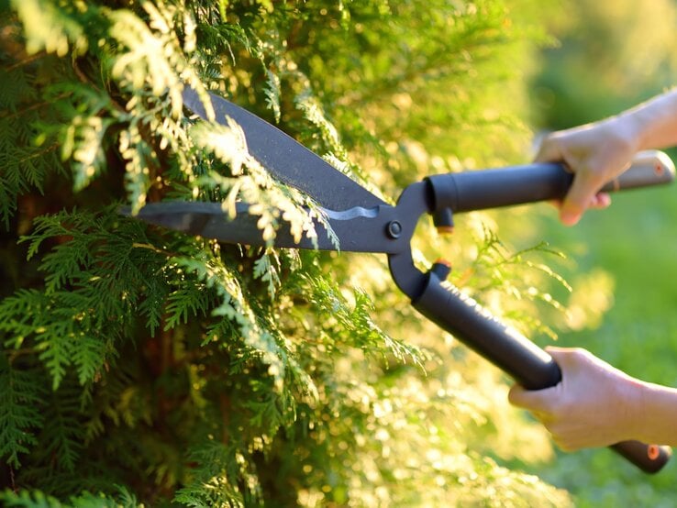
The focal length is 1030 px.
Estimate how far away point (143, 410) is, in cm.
100.6
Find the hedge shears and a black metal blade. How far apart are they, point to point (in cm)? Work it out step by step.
Hedge shears: pixel (400, 226), depth ≈ 93.2 cm
Black metal blade: pixel (249, 234), depth ≈ 82.2 cm
Difference in the image plane ≈ 12.7 cm
Depth difference = 93.2 - 82.2 = 11.0 cm
Total distance = sqrt(difference in the image plane^2 + depth difference^2) = sqrt(12.7^2 + 11.0^2) = 16.8 cm
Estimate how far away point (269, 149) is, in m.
0.858
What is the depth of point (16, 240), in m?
1.007
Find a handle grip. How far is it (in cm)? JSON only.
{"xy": [513, 354], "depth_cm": 95.4}
